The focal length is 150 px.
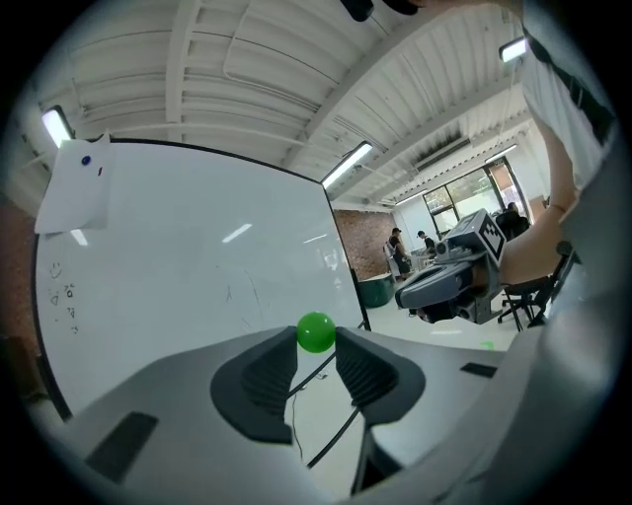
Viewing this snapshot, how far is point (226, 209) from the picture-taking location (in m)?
0.427

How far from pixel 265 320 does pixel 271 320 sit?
0.021 meters

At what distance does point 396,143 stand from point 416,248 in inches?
166.23

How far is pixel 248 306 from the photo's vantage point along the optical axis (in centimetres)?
39.6

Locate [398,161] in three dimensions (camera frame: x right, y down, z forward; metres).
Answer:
(2.051, -2.257, 3.165)

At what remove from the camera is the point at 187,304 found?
0.921 feet

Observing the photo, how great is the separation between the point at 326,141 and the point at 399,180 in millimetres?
3159

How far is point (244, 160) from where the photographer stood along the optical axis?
53.0cm

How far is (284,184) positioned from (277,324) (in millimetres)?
601

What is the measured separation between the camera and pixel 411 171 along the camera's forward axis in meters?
3.676

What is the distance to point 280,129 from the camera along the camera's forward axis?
1.618m

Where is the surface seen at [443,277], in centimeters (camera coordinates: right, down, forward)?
(14.7, 3.2, 14.2)

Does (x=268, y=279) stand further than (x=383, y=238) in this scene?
No

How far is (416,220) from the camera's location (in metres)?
5.062

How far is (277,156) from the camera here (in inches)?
84.68

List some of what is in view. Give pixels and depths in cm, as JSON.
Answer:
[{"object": "small glossy green ball magnet", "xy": [317, 332], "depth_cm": 10.7}]

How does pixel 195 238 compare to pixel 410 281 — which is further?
pixel 195 238

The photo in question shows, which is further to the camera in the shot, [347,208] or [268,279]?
[347,208]
